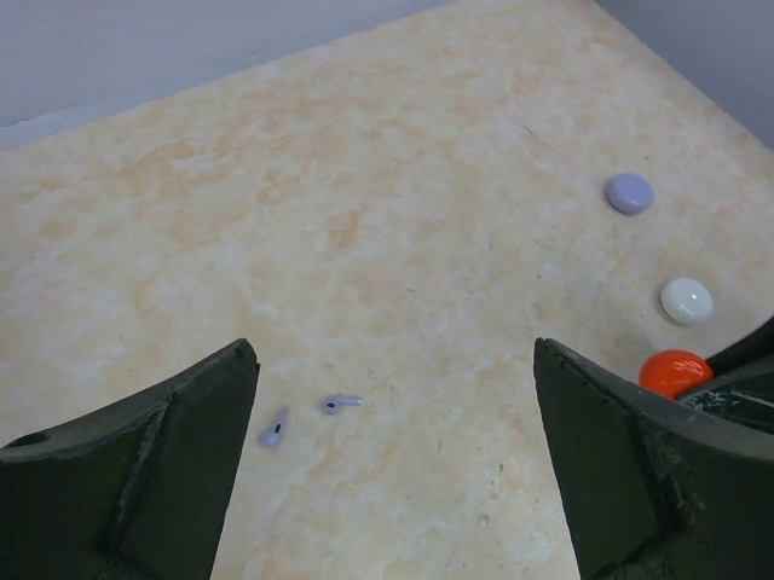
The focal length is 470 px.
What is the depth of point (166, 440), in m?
0.09
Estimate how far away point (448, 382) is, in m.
0.42
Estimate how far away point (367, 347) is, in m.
0.42
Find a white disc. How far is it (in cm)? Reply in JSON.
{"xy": [686, 301], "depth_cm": 46.0}
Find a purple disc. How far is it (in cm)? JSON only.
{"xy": [630, 193], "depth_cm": 51.5}
